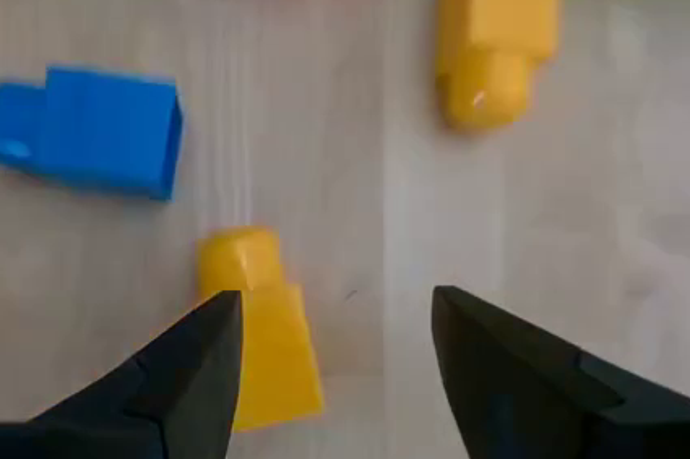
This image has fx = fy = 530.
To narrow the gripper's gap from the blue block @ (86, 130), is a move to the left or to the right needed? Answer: left
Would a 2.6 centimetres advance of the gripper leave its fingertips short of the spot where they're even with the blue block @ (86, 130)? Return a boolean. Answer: true
